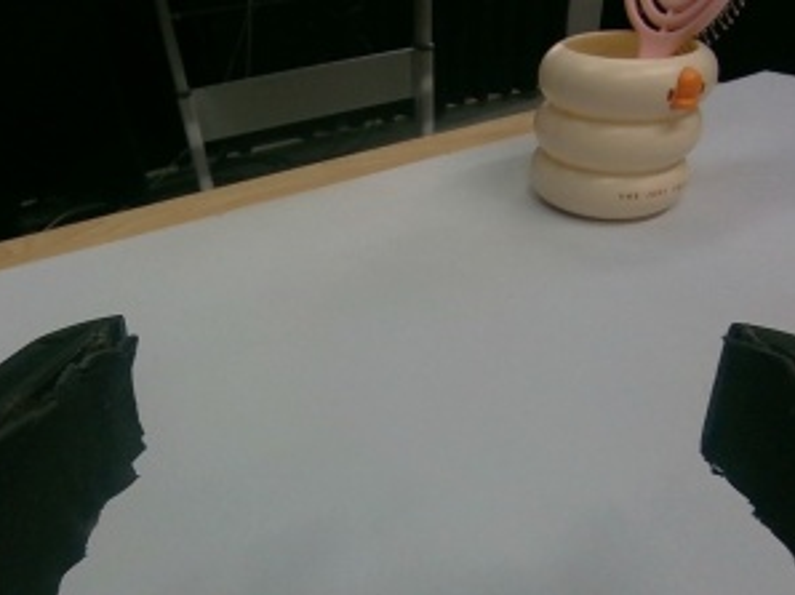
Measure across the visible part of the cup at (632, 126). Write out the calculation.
Real span ≈ 9.9 cm
Endpoints: (534, 116), (699, 134)
Span in the image = √((699 − 534)² + (134 − 116)²) = 166 px
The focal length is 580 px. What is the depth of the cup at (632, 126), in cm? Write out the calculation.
Depth = focal length × real span ÷ span in the image = 580 × 9.9 ÷ 166 = 34.6 cm
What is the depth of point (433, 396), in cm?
26.2
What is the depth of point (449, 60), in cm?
233.4
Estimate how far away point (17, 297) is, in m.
0.356
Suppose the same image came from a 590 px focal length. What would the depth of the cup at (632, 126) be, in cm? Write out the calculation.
Depth = focal length × real span ÷ span in the image = 590 × 9.9 ÷ 166 = 35.2 cm
